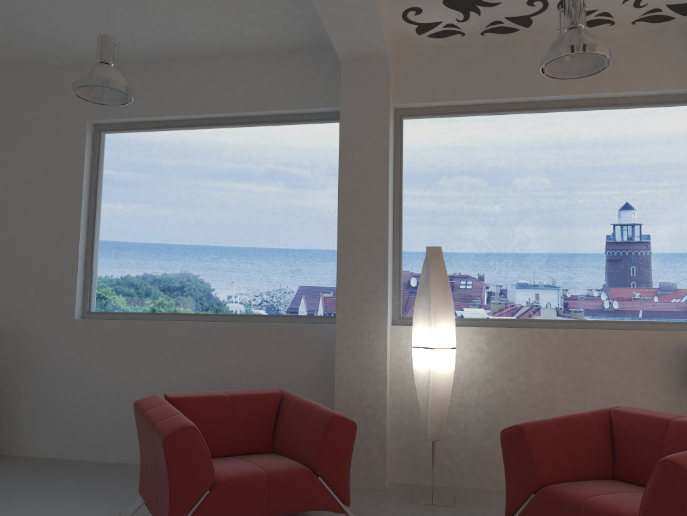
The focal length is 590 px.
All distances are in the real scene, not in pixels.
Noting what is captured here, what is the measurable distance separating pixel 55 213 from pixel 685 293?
17.4ft

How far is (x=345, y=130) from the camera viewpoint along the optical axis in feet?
15.5

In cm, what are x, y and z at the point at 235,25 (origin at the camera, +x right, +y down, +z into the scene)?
(-84, -181, 464)

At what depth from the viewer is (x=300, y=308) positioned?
4992 mm

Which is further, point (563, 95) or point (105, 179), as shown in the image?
point (105, 179)

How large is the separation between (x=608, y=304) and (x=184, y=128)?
12.7 feet

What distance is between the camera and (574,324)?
14.9ft

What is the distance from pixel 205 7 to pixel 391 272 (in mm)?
2433

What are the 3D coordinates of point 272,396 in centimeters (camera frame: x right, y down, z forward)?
(-49, 95, 410)

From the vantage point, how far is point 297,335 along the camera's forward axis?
4.84 meters

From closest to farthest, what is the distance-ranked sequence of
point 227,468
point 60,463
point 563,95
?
point 227,468
point 563,95
point 60,463

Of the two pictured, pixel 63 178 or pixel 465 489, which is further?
pixel 63 178

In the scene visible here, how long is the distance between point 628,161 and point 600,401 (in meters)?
1.84

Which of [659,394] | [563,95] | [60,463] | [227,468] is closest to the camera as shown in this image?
[227,468]

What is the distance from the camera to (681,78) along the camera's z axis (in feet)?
14.6

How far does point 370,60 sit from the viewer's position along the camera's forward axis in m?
4.75

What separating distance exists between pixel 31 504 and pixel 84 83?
276cm

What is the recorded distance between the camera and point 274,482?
3289 millimetres

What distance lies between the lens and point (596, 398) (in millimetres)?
4352

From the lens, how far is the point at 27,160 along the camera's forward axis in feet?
18.1

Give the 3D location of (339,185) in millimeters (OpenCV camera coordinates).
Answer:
(-34, -569, 4693)

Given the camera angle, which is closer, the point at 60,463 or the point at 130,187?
the point at 60,463

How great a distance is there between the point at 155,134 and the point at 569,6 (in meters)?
3.64
